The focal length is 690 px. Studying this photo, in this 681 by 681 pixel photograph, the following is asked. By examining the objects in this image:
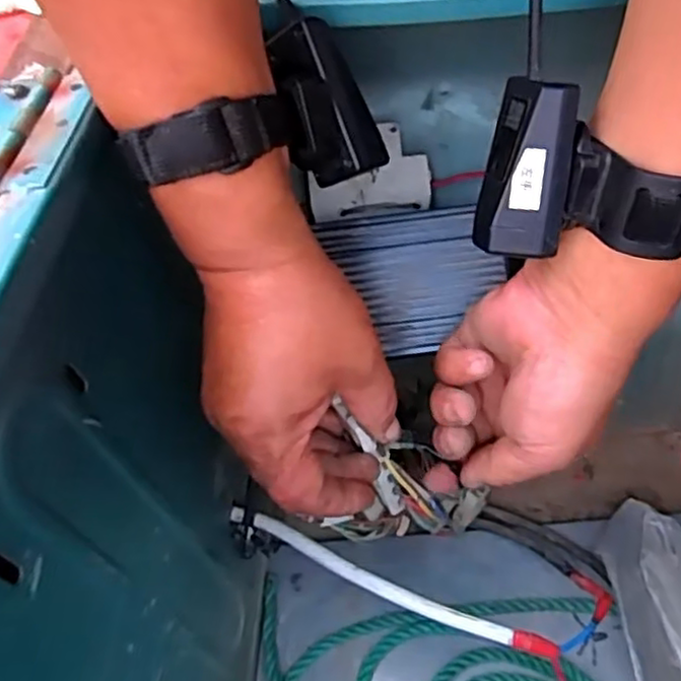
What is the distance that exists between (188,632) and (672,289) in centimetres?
29.7

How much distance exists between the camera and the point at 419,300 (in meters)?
0.403

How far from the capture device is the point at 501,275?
1.287 feet

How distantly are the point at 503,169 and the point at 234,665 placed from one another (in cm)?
33.9

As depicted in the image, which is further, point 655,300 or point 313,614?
point 313,614

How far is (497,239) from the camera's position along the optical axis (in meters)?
0.273

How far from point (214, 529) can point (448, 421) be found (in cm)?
17.4

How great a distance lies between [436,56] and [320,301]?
229mm

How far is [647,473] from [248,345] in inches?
13.99

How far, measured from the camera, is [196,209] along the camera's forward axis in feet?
0.930

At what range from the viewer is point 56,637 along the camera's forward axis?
0.277 m

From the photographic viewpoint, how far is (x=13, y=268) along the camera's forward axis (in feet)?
0.778

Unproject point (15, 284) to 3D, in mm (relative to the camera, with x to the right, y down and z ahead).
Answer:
(-98, -18, 235)

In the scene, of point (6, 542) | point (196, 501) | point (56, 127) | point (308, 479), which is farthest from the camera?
point (196, 501)

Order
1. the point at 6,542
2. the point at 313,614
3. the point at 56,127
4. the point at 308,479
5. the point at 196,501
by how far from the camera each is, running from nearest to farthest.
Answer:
the point at 6,542
the point at 56,127
the point at 308,479
the point at 196,501
the point at 313,614

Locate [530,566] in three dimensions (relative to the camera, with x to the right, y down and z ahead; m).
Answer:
(0.134, 0.158, 0.469)

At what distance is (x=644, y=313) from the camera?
0.919ft

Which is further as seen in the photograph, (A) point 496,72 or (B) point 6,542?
(A) point 496,72

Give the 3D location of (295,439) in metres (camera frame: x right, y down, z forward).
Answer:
(-0.017, 0.043, 0.311)

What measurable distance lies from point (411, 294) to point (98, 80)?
7.87 inches

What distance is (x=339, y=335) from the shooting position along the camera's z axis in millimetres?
307

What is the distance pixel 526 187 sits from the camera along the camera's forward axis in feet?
0.863

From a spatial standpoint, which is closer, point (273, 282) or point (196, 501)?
point (273, 282)
